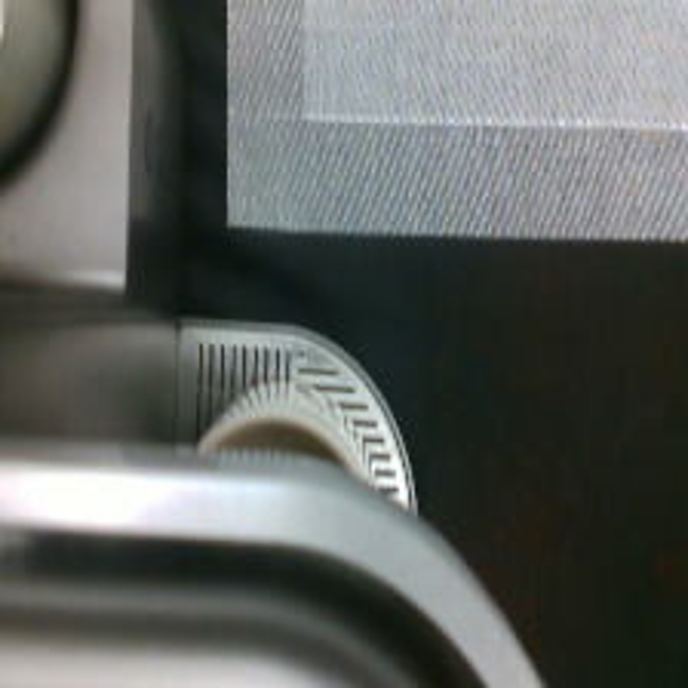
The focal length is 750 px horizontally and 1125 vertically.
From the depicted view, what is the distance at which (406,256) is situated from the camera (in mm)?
419

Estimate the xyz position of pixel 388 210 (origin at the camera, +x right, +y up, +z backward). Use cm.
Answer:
(1.9, 5.0, -41.9)

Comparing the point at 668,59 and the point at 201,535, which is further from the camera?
the point at 668,59

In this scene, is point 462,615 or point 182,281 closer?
point 462,615

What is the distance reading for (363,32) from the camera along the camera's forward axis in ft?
1.372

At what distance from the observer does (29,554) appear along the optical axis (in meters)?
0.128

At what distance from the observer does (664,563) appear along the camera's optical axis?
429mm

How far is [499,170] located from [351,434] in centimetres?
13.1

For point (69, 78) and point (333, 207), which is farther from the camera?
point (333, 207)

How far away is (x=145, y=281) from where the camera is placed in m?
0.316

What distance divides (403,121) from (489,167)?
5.1 centimetres

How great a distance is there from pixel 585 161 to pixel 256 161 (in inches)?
7.21

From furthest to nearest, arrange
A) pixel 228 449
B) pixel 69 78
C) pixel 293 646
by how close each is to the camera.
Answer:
pixel 228 449 → pixel 69 78 → pixel 293 646

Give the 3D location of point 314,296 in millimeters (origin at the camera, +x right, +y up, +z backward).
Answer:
(-22, 18, -415)

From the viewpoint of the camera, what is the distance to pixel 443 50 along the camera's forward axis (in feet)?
1.380

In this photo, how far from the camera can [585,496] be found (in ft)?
1.398

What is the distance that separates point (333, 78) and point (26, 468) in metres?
0.313

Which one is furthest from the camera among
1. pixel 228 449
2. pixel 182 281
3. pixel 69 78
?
pixel 182 281

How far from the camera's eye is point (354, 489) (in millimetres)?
133

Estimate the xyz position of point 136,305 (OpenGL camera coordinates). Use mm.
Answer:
(-86, 10, -300)

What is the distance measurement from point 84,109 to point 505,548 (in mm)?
269

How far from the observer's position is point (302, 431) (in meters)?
0.311

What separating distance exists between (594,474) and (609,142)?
0.124 metres
